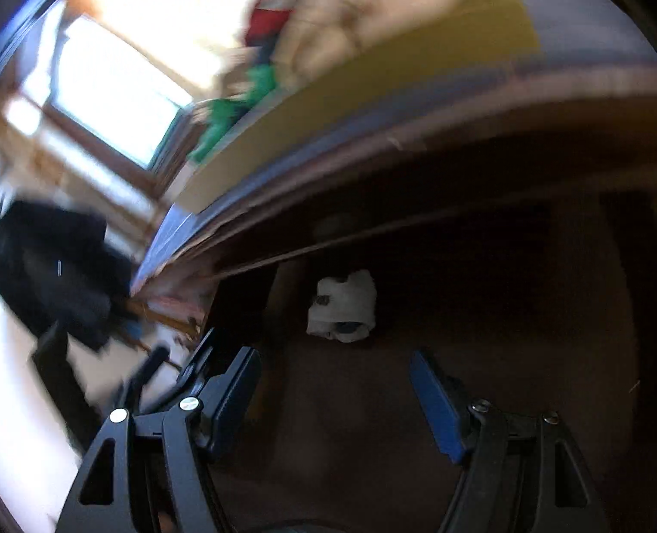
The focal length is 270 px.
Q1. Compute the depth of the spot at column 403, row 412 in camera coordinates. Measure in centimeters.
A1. about 17.4 cm

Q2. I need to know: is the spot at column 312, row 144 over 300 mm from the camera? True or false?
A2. false

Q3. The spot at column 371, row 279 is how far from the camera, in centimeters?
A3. about 23.4 cm

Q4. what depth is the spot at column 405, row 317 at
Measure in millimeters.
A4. about 215 mm

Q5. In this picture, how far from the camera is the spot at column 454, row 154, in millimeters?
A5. about 78 mm

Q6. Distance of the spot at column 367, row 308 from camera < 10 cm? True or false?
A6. false

